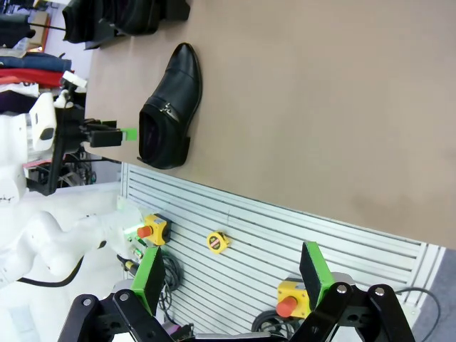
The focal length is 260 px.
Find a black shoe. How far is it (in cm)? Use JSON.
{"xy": [167, 113], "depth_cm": 48.4}
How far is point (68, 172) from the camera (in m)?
3.27
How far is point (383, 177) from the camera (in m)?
0.34
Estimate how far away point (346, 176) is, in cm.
37.5
